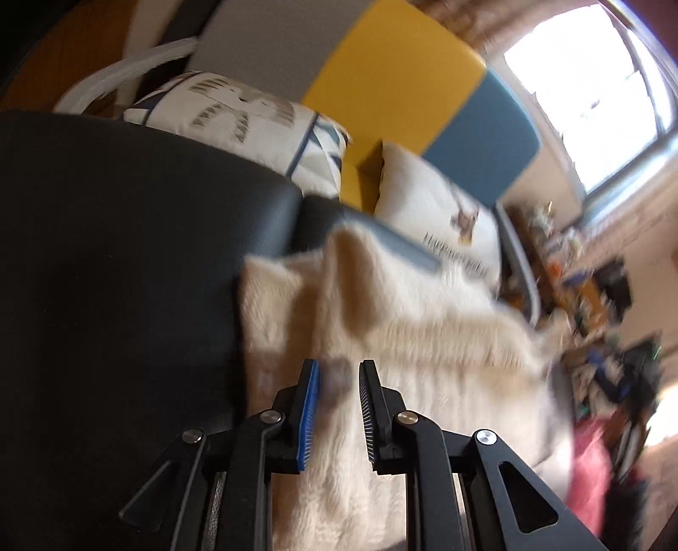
What's the depth to the point at 433,158? Round it. Say it as you would aloud.
Twenty-seven inches.
I want to know how far the point at 486,179 is from the point at 307,194. Round it. Say it as you would aloud.
Thirty-one inches.
What's the camera depth reading for the point at 486,179? Round it. Say it as you would aloud.
Twenty-nine inches.
